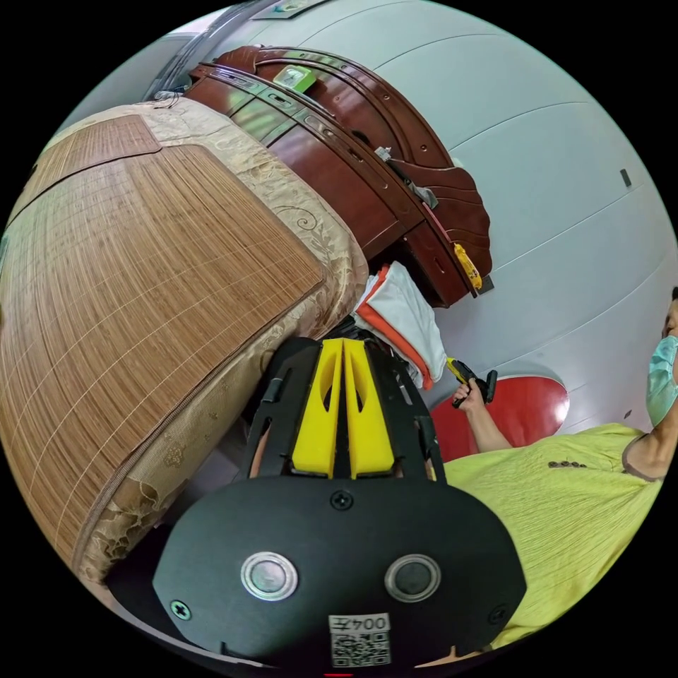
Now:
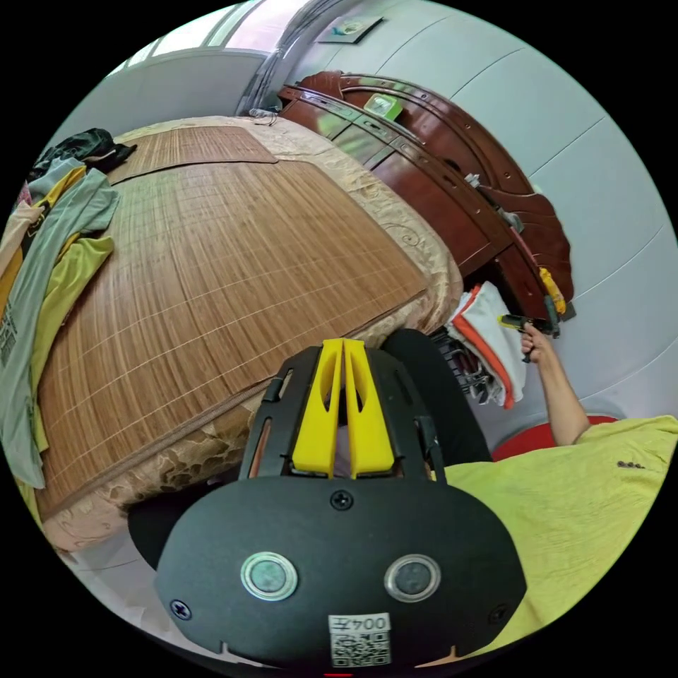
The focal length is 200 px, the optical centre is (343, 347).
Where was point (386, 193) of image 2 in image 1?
[281, 172]
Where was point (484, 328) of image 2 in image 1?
[392, 314]
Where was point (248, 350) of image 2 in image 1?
[114, 414]
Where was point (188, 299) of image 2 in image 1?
[54, 364]
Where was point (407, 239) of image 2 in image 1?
[302, 222]
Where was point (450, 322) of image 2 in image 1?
[355, 311]
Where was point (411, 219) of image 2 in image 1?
[308, 199]
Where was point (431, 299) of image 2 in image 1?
[330, 290]
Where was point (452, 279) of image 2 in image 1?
[355, 263]
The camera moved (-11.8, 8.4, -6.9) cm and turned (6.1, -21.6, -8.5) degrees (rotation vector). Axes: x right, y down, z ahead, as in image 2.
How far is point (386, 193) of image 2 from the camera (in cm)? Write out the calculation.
In image 1: (281, 172)
Lens distortion: too large to triangulate
Depth ≈ 90.5 cm
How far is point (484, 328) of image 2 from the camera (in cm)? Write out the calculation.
In image 1: (392, 314)
Lens distortion: too large to triangulate
Depth ≈ 75.5 cm
